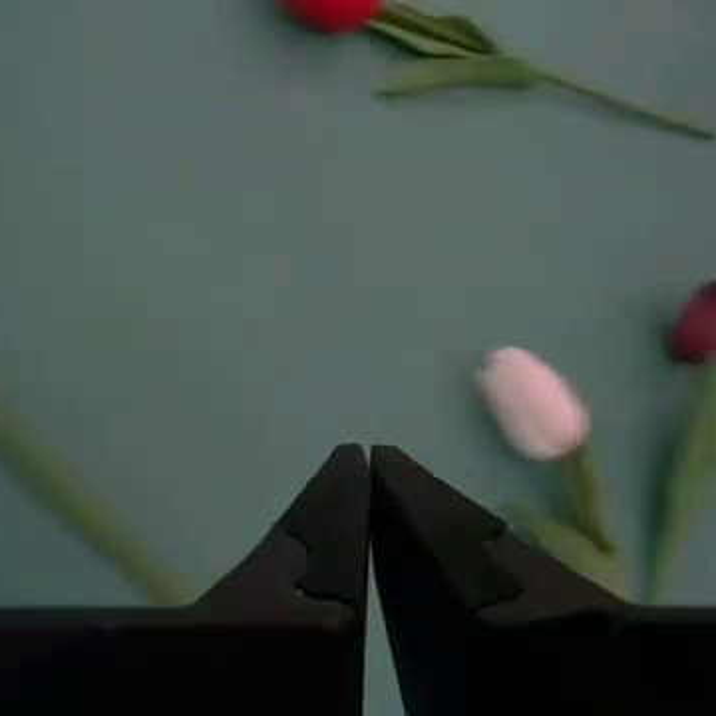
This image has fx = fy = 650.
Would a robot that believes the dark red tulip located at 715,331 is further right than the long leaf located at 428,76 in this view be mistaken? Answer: no
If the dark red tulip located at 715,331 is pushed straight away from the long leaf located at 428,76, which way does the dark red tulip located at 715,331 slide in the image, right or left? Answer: right
